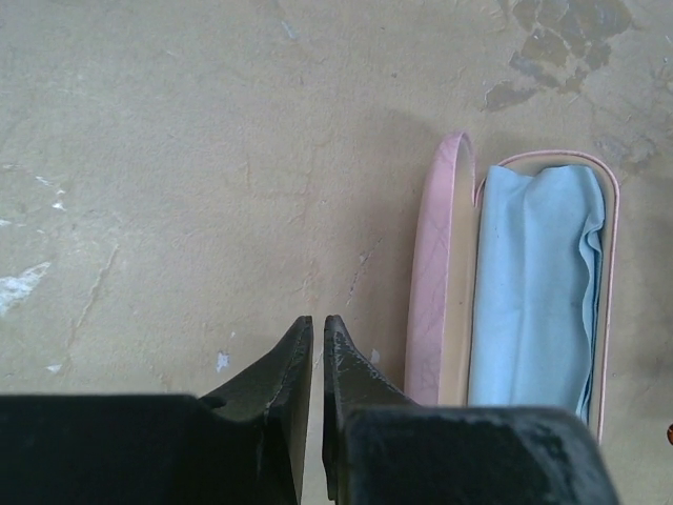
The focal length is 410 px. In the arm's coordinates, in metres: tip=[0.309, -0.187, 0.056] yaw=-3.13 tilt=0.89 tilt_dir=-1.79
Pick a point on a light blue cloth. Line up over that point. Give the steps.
Light blue cloth: at (538, 262)
Going straight down, the gripper lands at: (298, 312)
Error right in the picture: about 0.110 m
Error up in the picture: about 0.024 m
Picture right, in the arm's axes = (cos(yaw), sin(yaw)) = (cos(-3.13), sin(-3.13)) = (-1.000, -0.012)
Picture up, in the arm's axes = (-sin(yaw), cos(yaw)) = (0.012, -1.000)
Move = error right * picture right + error up * picture up = 0.110 * (-1.000, -0.012) + 0.024 * (0.012, -1.000) = (-0.110, -0.025) m
New position = tip + move = (0.309, -0.187) + (-0.110, -0.025) = (0.199, -0.212) m
Distance to move = sqrt((-0.110)^2 + (-0.025)^2) = 0.113 m
Lined up to begin with (within 0.02 m)? 0.113 >= 0.02, so no
